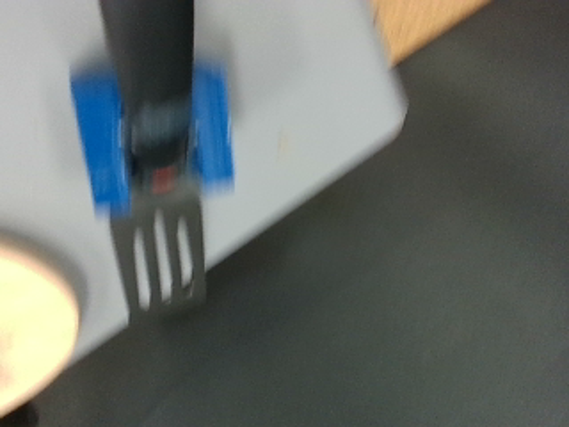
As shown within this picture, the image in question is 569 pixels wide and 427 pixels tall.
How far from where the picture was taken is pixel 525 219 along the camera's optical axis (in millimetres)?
406

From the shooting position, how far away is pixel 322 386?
1.274 ft

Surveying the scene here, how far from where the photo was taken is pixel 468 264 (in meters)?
0.402

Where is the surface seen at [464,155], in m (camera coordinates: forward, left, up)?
(0.464, -0.146, 0.047)

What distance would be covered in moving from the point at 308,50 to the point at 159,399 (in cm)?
31.7

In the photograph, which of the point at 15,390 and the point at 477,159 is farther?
the point at 477,159

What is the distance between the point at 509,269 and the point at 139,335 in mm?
311

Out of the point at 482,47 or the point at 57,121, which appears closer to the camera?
the point at 57,121

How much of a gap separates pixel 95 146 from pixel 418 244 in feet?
0.995

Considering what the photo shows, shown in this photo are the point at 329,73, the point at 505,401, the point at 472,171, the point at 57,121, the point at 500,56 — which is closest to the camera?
the point at 57,121

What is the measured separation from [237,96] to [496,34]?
39.6 cm

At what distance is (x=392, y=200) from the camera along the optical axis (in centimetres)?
46.6

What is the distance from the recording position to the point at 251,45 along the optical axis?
0.225 metres

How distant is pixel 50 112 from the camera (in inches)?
8.25

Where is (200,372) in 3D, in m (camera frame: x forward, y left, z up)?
(0.435, 0.074, -0.128)

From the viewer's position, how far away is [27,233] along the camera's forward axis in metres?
0.237

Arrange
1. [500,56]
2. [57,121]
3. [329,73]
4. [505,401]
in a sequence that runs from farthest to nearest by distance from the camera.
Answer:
1. [500,56]
2. [505,401]
3. [329,73]
4. [57,121]

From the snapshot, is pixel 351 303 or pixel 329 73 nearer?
pixel 329 73

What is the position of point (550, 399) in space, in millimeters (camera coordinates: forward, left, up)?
(327, -154, -112)

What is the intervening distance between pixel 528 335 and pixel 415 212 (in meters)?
0.133

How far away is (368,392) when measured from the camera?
0.373 m

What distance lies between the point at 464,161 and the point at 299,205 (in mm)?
150

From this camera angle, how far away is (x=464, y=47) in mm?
545
